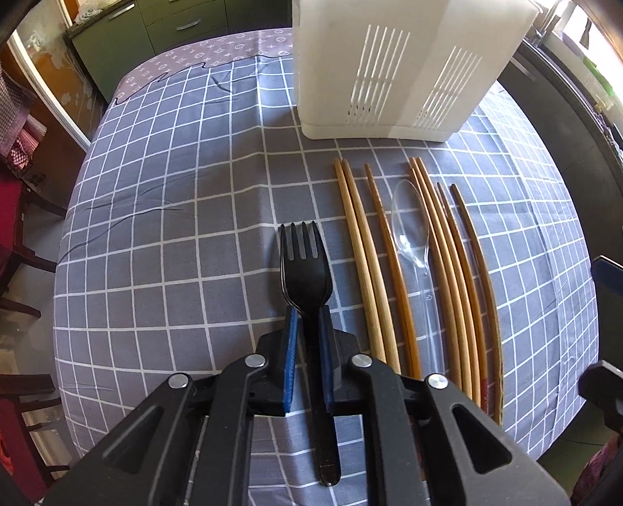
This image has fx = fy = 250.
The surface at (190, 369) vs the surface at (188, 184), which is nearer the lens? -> The surface at (190, 369) is nearer the lens.
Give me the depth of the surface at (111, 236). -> 13.7 cm from the camera.
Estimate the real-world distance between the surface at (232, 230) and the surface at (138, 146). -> I get 13.3 cm.
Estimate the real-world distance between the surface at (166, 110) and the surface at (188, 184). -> It comes to 10.6 cm.
